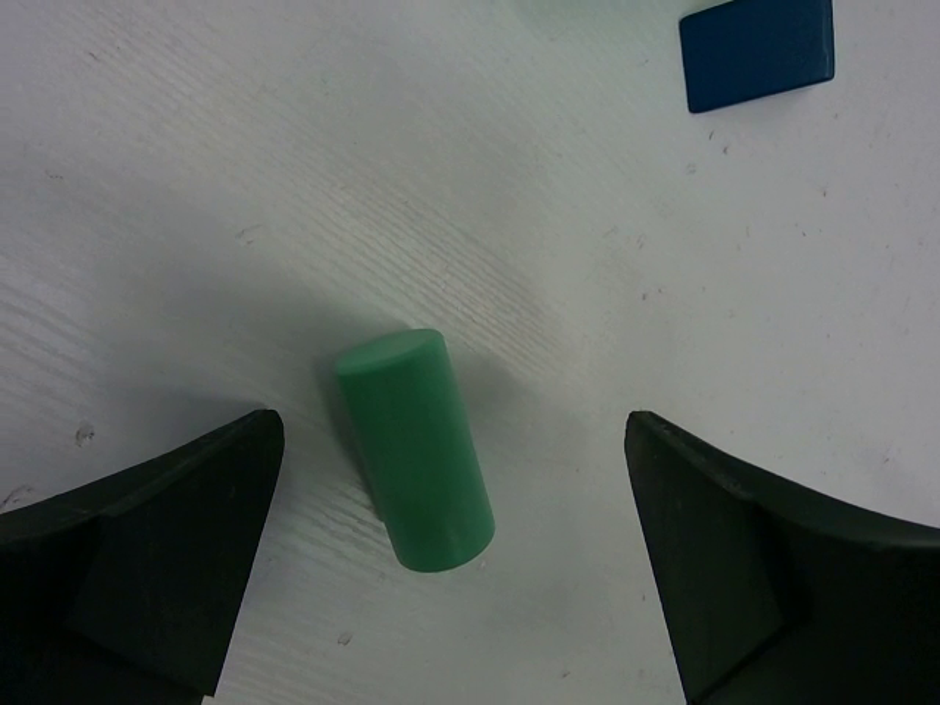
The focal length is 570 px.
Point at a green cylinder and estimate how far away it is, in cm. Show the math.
Pixel: (400, 389)
Endpoints: (384, 336), (452, 567)
Size in the image = sqrt((452 - 384)^2 + (567 - 336)^2) = 241 px
Actual size ≈ 6.2 cm
Depth = focal length * actual size / size in the image = 570 * 6.2 / 241 = 14.7 cm
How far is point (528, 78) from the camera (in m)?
0.161
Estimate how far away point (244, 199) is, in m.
0.138
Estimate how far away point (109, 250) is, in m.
0.129
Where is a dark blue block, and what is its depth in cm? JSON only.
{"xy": [749, 50], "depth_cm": 17.3}
